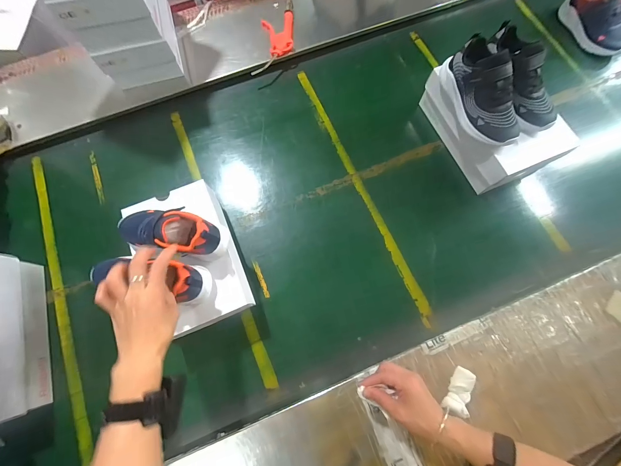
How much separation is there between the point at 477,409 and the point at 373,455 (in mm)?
216

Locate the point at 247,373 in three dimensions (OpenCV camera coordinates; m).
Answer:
(-0.128, 0.287, 0.574)

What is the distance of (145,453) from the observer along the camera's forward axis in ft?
1.00

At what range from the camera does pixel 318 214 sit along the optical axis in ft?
2.25

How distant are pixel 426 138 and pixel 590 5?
0.60 metres

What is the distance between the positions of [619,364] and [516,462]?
42.8 centimetres

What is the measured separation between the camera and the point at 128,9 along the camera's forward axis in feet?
1.88

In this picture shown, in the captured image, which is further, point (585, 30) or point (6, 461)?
point (585, 30)

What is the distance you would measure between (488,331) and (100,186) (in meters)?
0.93

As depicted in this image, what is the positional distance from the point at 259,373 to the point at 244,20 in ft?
3.10

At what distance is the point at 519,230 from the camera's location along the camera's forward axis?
2.179ft

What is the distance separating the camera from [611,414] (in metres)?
0.54

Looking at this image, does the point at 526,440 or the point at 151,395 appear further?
the point at 526,440

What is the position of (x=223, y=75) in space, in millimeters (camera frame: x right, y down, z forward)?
(-229, -414, 738)

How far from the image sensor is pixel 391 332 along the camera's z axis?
2.252 feet

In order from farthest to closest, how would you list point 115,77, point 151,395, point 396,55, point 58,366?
point 396,55 → point 115,77 → point 58,366 → point 151,395

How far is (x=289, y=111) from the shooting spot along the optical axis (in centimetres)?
74.3

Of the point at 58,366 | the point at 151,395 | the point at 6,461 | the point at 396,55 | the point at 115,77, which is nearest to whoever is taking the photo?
the point at 151,395

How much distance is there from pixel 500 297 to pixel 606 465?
45.4 centimetres

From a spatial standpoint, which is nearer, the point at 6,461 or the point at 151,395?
the point at 151,395

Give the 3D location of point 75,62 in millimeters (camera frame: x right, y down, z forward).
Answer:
(-653, -472, 780)

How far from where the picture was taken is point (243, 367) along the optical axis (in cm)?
57.8

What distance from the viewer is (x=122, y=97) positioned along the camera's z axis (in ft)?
2.38
